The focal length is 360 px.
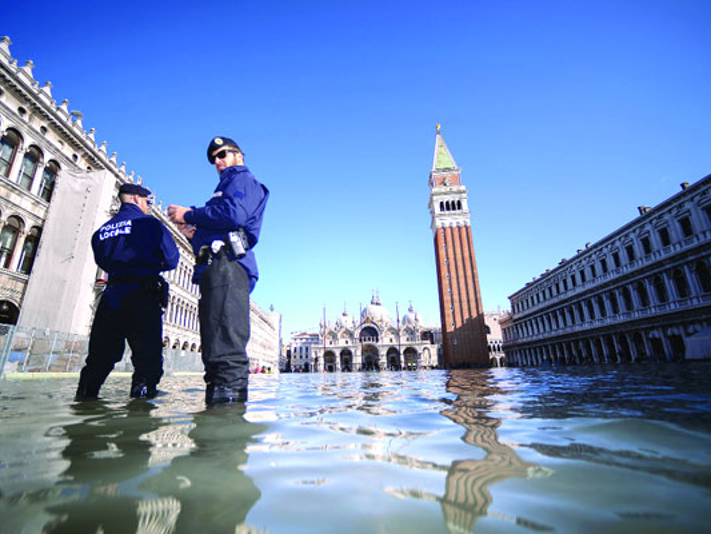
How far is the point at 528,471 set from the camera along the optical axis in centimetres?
87

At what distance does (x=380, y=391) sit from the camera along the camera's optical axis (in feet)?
13.2

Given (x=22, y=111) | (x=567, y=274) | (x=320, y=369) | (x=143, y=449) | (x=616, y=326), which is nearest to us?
(x=143, y=449)

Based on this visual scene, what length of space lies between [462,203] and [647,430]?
46526 millimetres

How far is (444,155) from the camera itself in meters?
50.6

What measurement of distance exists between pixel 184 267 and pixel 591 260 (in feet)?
106

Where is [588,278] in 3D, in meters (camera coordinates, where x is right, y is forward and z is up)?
(19.11, 30.18, -0.92)

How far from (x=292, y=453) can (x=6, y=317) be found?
63.6ft

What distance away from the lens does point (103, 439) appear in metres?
1.29

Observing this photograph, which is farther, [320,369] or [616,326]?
[320,369]

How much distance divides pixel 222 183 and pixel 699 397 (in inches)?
144

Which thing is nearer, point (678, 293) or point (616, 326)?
point (678, 293)

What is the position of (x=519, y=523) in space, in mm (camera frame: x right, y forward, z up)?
(264, 592, -415)

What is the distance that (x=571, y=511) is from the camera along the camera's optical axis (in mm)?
632

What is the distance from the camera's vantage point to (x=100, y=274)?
16.6 m

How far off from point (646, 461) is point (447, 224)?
1779 inches

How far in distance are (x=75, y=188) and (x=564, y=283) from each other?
121 ft

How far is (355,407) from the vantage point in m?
2.48

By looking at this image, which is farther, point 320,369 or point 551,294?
point 320,369

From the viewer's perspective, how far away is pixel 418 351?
6294cm

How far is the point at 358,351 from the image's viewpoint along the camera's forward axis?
62635mm

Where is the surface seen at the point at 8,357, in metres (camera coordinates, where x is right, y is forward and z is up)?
(-7.19, 7.26, -1.86)

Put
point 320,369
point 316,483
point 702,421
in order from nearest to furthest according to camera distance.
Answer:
point 316,483
point 702,421
point 320,369
